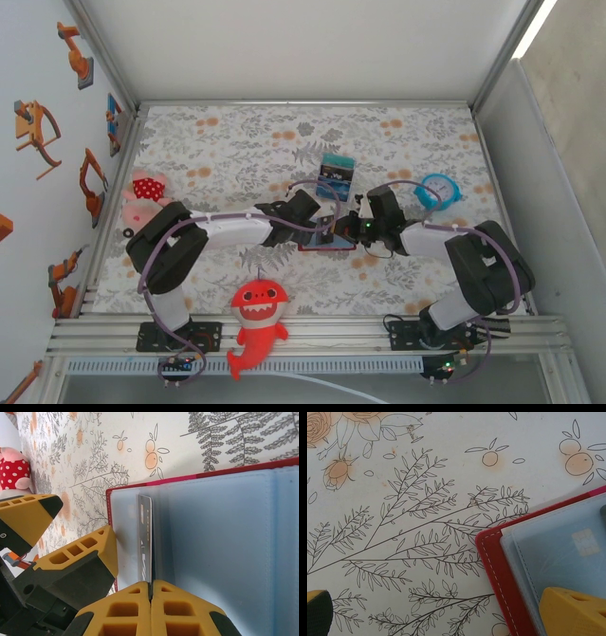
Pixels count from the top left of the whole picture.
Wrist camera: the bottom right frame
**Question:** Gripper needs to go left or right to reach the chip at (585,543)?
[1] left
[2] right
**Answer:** 2

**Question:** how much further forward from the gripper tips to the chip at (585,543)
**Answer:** 1.3 cm

